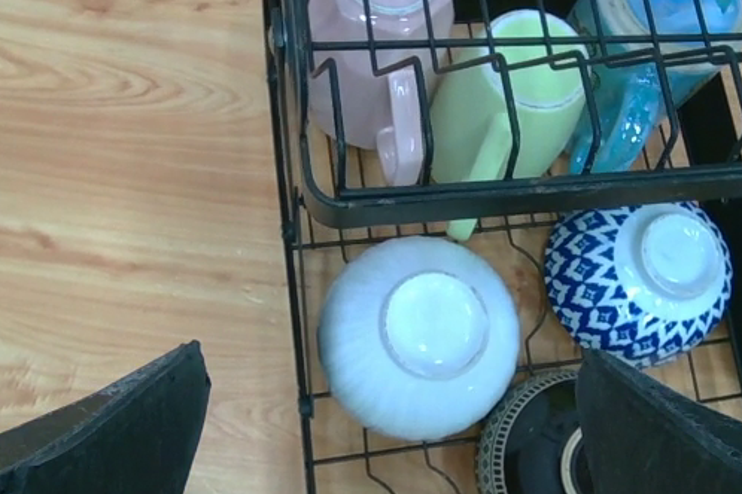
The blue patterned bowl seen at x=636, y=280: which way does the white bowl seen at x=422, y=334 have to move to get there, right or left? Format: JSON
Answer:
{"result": "right"}
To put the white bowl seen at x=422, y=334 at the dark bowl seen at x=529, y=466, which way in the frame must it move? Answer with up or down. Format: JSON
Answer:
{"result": "down"}
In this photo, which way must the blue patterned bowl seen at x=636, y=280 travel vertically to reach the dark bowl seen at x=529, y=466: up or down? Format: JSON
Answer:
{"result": "down"}
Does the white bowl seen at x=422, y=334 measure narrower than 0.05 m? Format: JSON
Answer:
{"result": false}
